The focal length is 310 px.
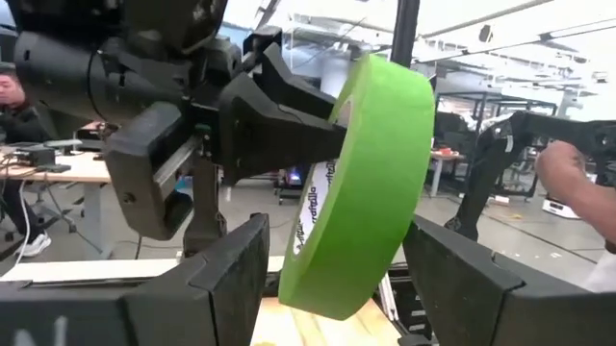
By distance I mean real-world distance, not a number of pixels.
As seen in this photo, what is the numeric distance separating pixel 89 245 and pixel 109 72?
279.7cm

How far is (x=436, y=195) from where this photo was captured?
4973 millimetres

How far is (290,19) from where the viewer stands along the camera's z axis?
4772mm

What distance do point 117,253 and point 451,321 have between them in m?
2.797

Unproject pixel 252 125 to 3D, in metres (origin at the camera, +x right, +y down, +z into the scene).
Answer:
(-0.030, -0.026, 0.162)

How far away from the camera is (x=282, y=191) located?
4293 mm

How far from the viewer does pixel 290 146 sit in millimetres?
172

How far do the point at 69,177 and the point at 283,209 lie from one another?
2539 mm

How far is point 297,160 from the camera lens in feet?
0.583

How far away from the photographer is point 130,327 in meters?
0.037

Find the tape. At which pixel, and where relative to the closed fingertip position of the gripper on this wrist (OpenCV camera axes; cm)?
[371, 183], offset (0.8, -1.7, -1.8)

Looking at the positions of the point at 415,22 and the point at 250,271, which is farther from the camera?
the point at 415,22

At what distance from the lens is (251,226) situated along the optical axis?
0.309 ft

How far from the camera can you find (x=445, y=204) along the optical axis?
4550 millimetres

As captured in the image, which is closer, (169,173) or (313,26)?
(169,173)

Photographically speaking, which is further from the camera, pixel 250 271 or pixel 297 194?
pixel 297 194

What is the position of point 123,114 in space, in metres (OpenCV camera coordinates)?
(-0.109, -0.036, 0.180)

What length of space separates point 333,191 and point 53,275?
2.561ft
